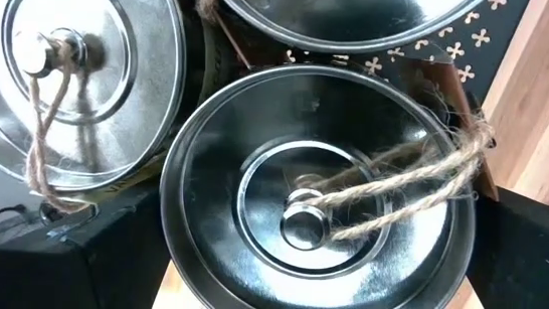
Q: how far are the fingertips from the silvery cup at pixel (304, 229)?
3.0 centimeters
